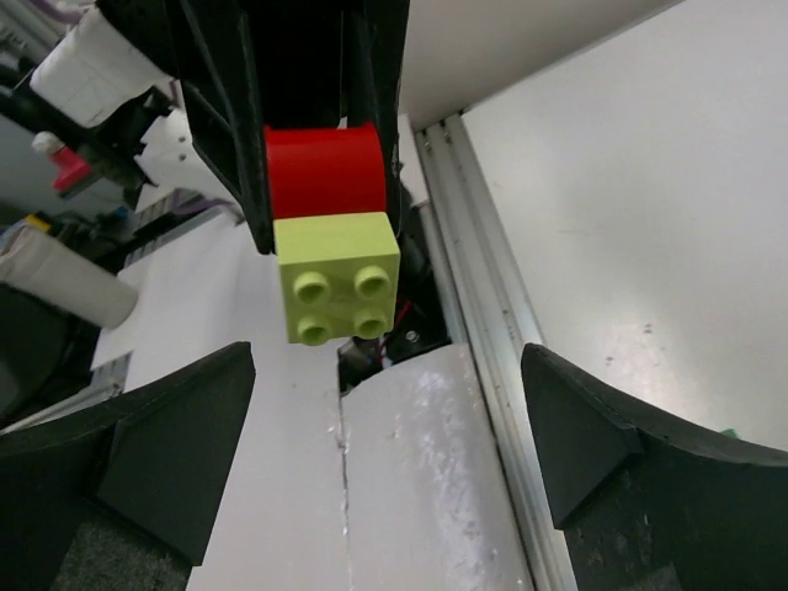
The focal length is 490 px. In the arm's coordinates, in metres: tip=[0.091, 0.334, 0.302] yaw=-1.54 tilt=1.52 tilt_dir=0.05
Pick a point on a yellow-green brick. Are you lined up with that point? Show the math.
Yellow-green brick: at (337, 259)
Going straight down, the gripper lands at: (385, 354)
Offset right in the image ≈ 0.006 m (as if seen from straight overhead; perspective puts the point's pixel left of the landing spot)
Offset up in the image ≈ 0.006 m
Image right, in the arm's axes = (cos(yaw), sin(yaw)) = (cos(-1.54), sin(-1.54)) = (0.031, -1.000)
Image up, in the arm's axes = (-sin(yaw), cos(yaw)) = (1.000, 0.031)
Move = offset right * image right + offset up * image up = 0.006 * (0.031, -1.000) + 0.006 * (1.000, 0.031) = (0.006, -0.006) m
Target = tip + move = (0.091, 0.334) + (0.006, -0.006) = (0.097, 0.328) m
Distance to move = sqrt(0.006^2 + (-0.006)^2) = 0.008 m
Lined up (within 0.02 m)? 0.008 < 0.02, so yes
